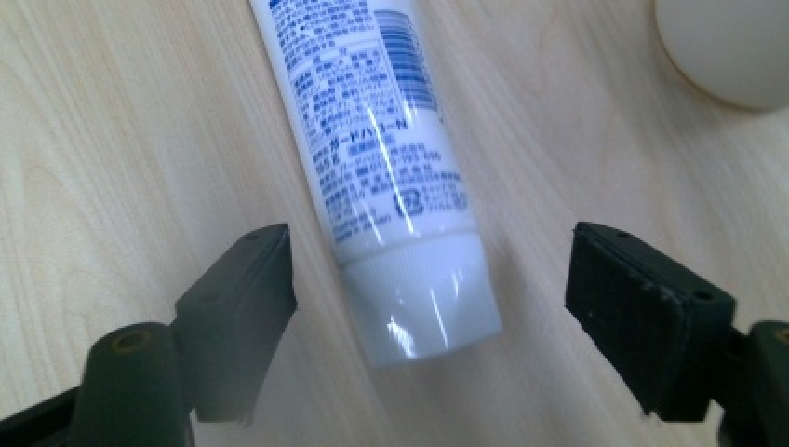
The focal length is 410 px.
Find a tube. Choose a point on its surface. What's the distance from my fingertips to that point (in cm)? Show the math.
Where the fingertips would meet: at (425, 254), depth ≈ 11.2 cm
Tube: at (382, 176), depth ≈ 9.9 cm
Ahead = object depth - fingertip depth = 9.9 - 11.2 = -1.3 cm
Right of the fingertips ≈ -1.2 cm
Down from the fingertips ≈ -2.0 cm
Total distance = √(ahead² + right² + down²) = √((-1.3)² + (-1.2)² + (-2.0)²) = 2.7 cm
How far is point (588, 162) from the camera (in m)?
0.135
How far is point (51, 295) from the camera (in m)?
0.128
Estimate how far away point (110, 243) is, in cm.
13.0
